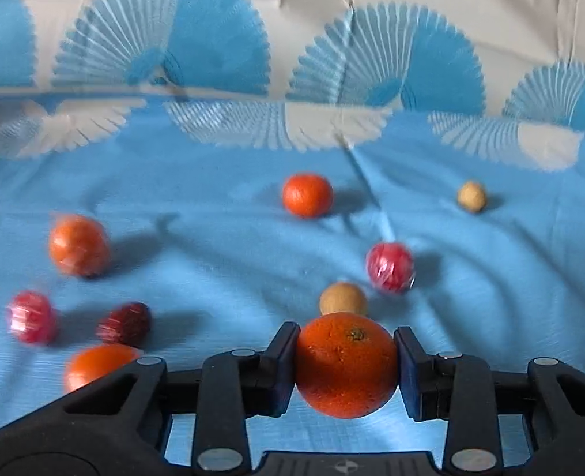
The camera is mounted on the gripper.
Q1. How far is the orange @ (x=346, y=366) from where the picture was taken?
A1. approximately 0.113 m

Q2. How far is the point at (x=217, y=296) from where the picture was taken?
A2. approximately 0.242 m

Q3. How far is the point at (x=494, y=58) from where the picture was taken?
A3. approximately 0.506 m

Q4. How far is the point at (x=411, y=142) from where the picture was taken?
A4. approximately 0.452 m

